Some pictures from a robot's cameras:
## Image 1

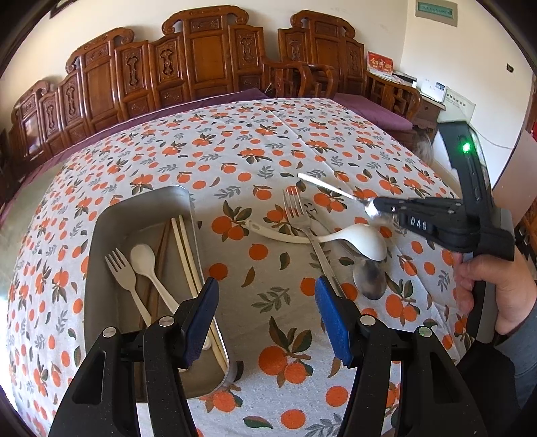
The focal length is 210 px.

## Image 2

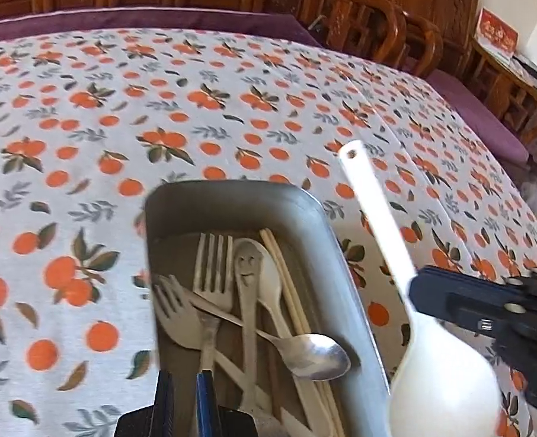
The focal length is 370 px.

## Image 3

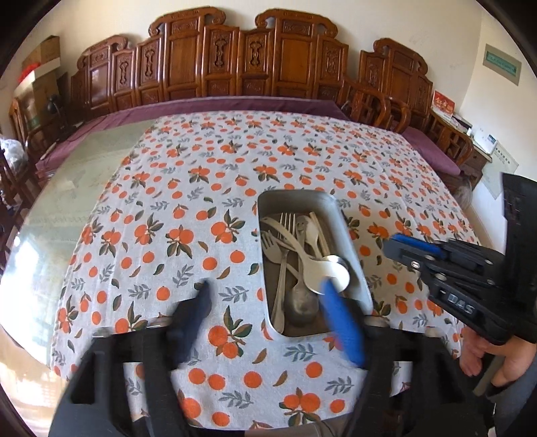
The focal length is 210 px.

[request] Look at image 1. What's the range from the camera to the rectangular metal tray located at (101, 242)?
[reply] 6.9 inches
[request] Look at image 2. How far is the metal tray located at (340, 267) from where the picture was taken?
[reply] 9.0 inches
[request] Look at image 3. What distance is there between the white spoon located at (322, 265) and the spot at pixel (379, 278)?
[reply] 4.4 inches
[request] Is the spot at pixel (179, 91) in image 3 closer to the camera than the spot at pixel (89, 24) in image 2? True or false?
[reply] False
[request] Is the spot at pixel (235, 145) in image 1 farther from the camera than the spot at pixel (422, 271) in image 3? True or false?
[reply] True
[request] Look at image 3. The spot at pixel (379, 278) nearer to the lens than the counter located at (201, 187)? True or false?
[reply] True
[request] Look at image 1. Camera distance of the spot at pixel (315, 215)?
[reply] 10.2 inches
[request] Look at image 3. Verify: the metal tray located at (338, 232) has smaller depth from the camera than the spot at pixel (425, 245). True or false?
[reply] False
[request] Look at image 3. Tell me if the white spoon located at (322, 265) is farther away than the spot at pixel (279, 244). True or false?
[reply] False
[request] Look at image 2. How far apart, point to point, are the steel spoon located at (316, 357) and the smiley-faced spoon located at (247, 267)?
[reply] 3.1 inches
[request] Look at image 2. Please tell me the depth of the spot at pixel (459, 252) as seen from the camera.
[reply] 14.6 inches
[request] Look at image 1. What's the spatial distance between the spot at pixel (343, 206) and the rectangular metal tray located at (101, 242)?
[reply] 12.3 inches
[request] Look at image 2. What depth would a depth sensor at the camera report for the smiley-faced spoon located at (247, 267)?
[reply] 9.6 inches
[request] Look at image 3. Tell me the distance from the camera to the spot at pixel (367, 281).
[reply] 11.1 inches
